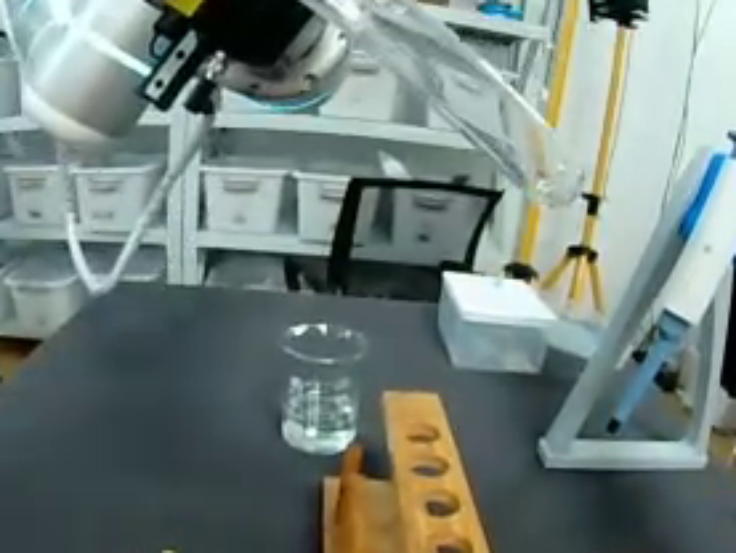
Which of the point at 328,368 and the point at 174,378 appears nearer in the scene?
the point at 328,368

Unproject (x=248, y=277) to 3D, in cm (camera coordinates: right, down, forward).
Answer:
(-44.4, -0.2, 206.0)

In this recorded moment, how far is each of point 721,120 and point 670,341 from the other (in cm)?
256.4

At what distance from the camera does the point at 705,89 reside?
2.190 metres

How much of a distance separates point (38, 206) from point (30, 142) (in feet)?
1.886

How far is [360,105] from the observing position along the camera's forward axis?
5.826 feet

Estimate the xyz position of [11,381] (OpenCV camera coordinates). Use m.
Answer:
(-0.340, 0.086, 0.450)

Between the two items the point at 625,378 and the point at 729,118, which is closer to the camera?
the point at 625,378

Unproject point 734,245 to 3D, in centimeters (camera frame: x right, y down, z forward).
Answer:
(21.4, -2.6, 28.0)

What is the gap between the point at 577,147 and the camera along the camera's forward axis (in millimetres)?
2251

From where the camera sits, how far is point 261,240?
1.886 metres

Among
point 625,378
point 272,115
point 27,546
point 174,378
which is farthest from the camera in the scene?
point 272,115

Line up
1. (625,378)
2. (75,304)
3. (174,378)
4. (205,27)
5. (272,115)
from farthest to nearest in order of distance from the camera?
1. (75,304)
2. (272,115)
3. (625,378)
4. (174,378)
5. (205,27)

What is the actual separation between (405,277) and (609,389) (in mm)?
1229

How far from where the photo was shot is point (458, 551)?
0.746ft

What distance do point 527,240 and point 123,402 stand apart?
60.88 inches

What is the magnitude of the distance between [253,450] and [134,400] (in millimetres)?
130

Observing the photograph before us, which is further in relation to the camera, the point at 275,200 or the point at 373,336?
the point at 275,200

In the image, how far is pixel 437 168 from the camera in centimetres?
219.5

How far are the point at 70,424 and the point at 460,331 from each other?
0.381 metres

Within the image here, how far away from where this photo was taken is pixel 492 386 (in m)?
0.538

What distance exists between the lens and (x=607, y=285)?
2.443 metres

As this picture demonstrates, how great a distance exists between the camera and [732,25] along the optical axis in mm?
2095
